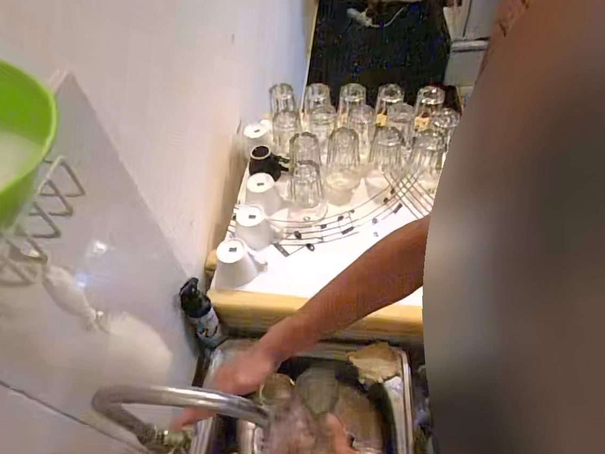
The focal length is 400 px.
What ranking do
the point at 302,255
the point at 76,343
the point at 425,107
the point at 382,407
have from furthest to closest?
the point at 425,107, the point at 302,255, the point at 382,407, the point at 76,343

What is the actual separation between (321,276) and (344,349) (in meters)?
0.150

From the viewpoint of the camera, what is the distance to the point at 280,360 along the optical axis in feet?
2.627

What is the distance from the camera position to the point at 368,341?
2.577ft

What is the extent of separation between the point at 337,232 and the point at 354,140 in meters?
0.205

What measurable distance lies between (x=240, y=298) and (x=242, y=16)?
0.737 metres

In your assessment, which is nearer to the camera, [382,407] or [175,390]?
[175,390]

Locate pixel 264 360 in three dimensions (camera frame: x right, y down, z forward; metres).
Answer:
(-0.079, 0.277, 0.832)

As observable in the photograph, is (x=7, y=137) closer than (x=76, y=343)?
Yes

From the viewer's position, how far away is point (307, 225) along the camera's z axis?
896 millimetres

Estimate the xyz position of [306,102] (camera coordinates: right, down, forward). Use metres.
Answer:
(0.009, -0.306, 0.984)

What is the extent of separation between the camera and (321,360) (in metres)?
0.794

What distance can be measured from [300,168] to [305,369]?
0.409 metres

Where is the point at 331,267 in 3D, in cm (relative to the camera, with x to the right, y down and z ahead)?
(6.0, 8.5, 84.5)

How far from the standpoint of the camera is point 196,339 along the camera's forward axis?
2.595ft

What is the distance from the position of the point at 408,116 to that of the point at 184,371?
0.759 m

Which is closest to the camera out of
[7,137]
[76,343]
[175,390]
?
[7,137]

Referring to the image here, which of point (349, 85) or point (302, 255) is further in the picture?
point (349, 85)

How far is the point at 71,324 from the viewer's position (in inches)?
16.41

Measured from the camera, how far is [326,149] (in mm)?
944

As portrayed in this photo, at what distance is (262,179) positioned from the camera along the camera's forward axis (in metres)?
0.916

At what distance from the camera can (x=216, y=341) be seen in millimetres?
805

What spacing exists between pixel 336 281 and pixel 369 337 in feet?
0.961
